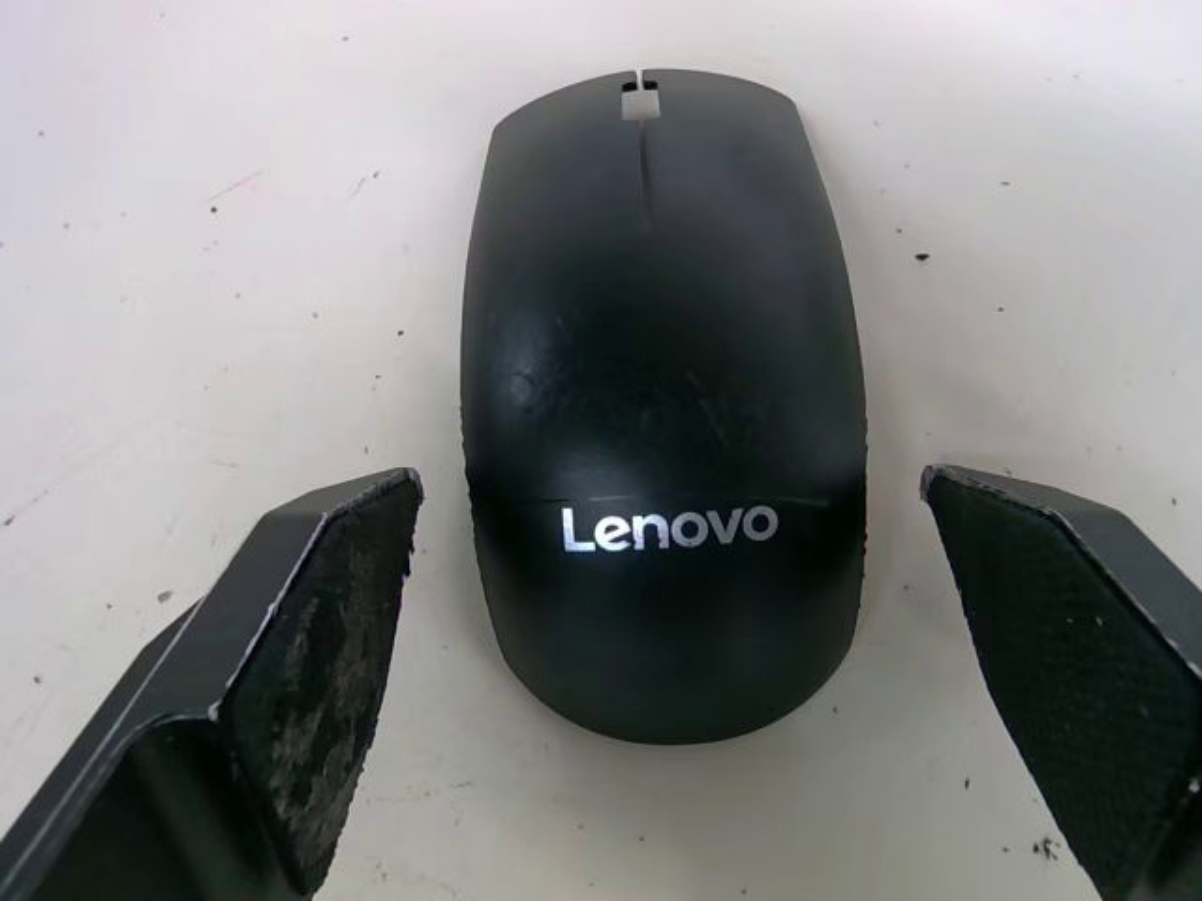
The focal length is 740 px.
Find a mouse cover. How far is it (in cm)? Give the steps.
Pixel: (662, 404)
Edge pixels: (463, 419), (864, 395)
Size in pixels = √((864 − 463)² + (419 − 395)²) = 402 px
Actual size ≈ 5.4 cm
Distance from the camera = focal length × actual size / size in pixels = 740 × 5.4 / 402 = 9.9 cm
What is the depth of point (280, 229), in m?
0.135
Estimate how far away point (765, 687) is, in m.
0.090
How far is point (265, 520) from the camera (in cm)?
7.4
